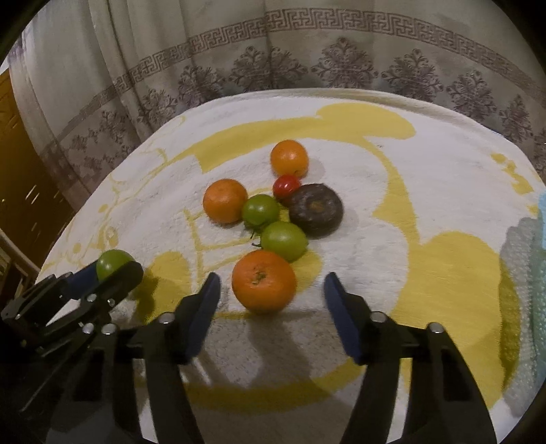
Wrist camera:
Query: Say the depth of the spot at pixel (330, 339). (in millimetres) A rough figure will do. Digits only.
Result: 109
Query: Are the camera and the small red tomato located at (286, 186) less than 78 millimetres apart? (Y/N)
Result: N
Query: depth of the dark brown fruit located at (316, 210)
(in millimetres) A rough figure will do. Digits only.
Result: 146
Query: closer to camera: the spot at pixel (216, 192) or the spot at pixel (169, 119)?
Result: spot at pixel (216, 192)
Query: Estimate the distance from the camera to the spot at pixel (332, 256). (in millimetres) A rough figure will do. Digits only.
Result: 144
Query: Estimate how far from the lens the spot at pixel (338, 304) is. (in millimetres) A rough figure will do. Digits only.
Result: 91
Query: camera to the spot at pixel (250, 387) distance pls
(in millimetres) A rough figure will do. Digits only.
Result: 98
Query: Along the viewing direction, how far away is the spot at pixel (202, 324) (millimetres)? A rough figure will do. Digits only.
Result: 86
